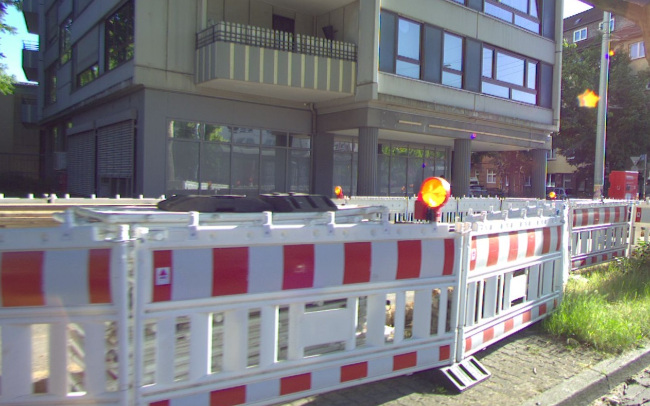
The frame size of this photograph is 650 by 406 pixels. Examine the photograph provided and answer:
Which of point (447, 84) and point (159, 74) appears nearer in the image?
point (159, 74)

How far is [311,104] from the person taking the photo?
16792 millimetres

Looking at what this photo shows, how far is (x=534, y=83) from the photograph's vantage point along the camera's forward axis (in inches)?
804

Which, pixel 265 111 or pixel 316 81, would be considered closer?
pixel 316 81

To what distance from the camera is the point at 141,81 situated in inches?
544

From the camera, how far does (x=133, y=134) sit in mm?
15157

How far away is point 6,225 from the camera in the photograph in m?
7.67

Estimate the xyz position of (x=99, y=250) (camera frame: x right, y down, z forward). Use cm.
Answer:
(-104, 21, 246)

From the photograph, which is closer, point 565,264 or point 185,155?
point 565,264

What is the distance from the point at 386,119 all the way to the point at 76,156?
12418mm

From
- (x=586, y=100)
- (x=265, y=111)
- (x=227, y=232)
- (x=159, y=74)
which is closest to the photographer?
(x=227, y=232)

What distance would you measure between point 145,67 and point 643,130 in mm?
37386

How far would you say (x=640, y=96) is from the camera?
118ft

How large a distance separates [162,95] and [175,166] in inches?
74.2

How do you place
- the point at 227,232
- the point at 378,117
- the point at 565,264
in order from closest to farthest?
the point at 227,232, the point at 565,264, the point at 378,117

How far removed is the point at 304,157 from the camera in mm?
16955

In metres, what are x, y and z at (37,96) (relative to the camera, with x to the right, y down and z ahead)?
(-14.57, -5.23, 27.27)

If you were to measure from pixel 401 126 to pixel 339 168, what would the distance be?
314 centimetres

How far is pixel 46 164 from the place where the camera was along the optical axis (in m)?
27.3

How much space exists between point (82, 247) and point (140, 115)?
12607 millimetres

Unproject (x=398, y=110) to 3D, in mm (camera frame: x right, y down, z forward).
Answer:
(2263, -2738, 15516)

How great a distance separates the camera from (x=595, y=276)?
22.5 ft

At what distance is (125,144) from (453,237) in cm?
1339
